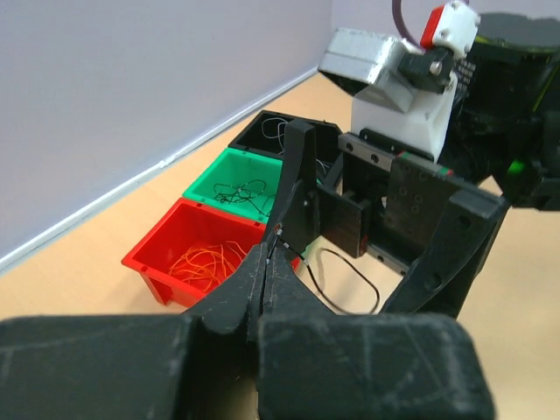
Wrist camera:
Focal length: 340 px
Operator: What is the distance between the camera and the surface at <132, 294> in inches?
Robot: about 17.9 in
Operator: depth of the surface at <446, 148>
(Unit: inches)
Robot: about 8.9 in
Operator: In this image, which is closer: the surface at <367, 181> or the surface at <288, 37>?
Robot: the surface at <367, 181>
Operator: I'd like to know which is nearer the camera: the surface at <528, 73> or the surface at <127, 172>.
Robot: the surface at <528, 73>
